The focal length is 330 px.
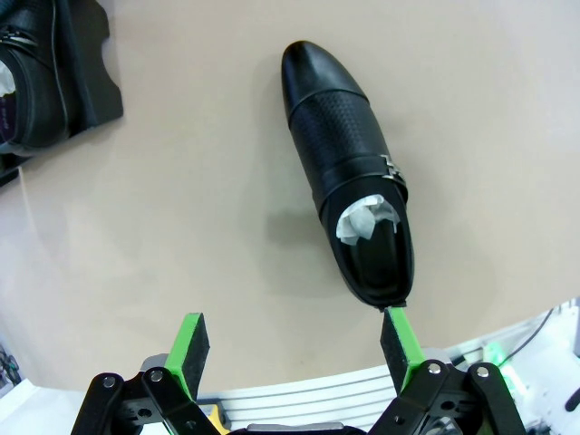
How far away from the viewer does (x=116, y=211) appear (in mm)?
380

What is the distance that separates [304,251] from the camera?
0.367m

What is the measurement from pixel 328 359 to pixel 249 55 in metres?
0.375

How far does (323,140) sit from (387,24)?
0.169 meters

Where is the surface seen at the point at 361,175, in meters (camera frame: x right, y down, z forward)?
(0.058, -0.039, 0.264)

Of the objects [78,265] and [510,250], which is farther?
[78,265]

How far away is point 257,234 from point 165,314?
0.171 meters

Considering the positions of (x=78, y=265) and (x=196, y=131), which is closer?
(x=196, y=131)

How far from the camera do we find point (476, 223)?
342 millimetres

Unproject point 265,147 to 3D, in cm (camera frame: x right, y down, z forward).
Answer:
(-2.6, -8.1, 34.9)

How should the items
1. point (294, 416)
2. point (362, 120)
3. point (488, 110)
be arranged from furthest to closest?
point (294, 416), point (488, 110), point (362, 120)

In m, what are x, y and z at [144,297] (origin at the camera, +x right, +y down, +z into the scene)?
(-0.192, 0.099, 0.399)

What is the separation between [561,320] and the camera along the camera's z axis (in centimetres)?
47.2

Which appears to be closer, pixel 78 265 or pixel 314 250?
pixel 314 250

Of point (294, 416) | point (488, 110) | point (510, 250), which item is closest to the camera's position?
point (488, 110)

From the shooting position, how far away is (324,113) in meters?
0.288

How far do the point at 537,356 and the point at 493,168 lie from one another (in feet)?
1.260

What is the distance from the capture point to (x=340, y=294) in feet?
1.222

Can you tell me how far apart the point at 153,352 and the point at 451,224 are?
42.6cm

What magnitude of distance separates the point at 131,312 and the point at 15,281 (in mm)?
263

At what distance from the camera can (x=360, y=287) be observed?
0.959ft

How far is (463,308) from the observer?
14.26 inches

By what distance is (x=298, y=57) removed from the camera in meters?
0.301
